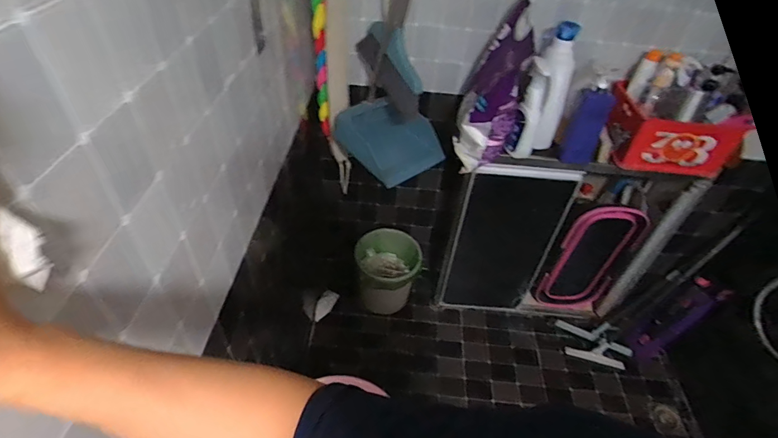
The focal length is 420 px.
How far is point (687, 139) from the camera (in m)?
1.148
